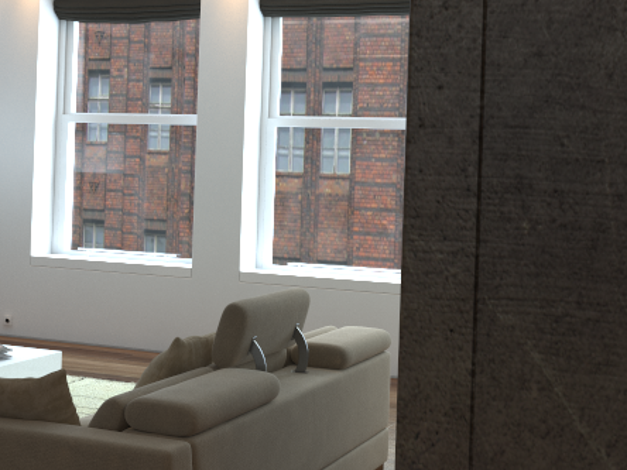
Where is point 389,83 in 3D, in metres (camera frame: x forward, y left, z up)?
(9.40, -0.56, 1.13)

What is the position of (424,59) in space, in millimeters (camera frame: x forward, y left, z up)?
(1727, -151, 240)

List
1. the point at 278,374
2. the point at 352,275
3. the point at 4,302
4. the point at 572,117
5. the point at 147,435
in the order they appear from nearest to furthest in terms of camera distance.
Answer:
the point at 572,117 < the point at 147,435 < the point at 278,374 < the point at 352,275 < the point at 4,302

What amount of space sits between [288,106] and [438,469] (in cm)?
804

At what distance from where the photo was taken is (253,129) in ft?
31.4

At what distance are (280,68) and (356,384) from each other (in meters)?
4.40

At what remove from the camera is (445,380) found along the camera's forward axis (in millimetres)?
1736

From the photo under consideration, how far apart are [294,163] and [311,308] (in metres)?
1.15

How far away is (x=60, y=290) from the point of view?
997cm

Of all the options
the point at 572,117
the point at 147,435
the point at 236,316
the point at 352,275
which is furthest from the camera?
the point at 352,275

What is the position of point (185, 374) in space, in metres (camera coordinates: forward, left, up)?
(4.71, 0.48, -0.52)

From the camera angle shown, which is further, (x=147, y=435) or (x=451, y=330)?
(x=147, y=435)

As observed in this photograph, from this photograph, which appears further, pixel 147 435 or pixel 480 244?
pixel 147 435

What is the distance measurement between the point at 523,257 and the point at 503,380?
0.16 m

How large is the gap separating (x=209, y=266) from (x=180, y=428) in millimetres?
5459

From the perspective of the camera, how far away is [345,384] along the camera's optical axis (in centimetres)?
560

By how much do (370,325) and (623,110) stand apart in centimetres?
754

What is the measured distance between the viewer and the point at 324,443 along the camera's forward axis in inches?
211

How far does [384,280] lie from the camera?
9.23 m

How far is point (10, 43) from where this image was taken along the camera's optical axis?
32.9 feet

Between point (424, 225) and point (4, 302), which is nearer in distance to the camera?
point (424, 225)

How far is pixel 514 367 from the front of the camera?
1.71 metres

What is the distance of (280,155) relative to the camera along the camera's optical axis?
967 cm
